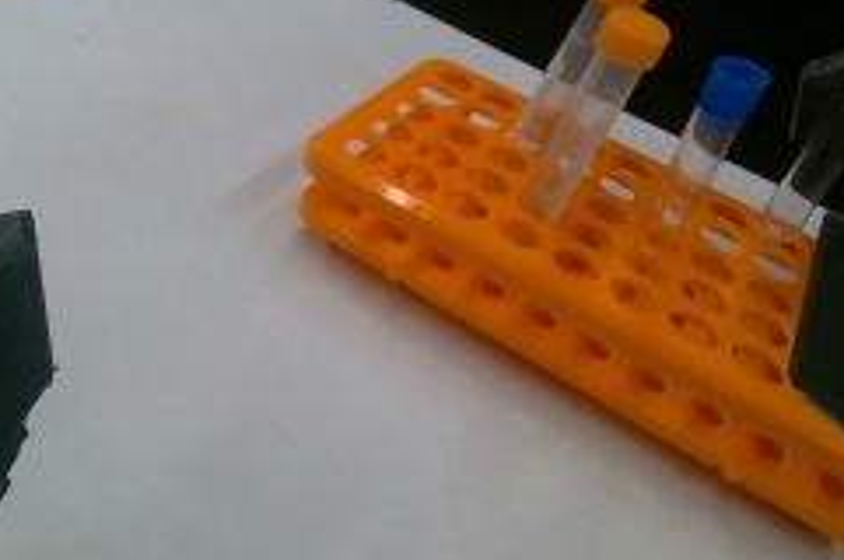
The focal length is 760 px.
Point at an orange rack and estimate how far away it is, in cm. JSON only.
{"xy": [663, 327], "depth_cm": 25.7}
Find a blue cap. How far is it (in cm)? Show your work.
Pixel: (740, 78)
Edge pixels: (716, 121), (746, 61)
Size in the image = sqrt((746 - 716)^2 + (121 - 61)^2) = 67 px
Real size ≈ 2.1 cm
Distance from the camera = focal length * real size / size in the image = 760 * 2.1 / 67 = 23.8 cm
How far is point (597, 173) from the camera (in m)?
0.330
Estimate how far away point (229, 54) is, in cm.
43.3
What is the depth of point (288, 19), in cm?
48.4
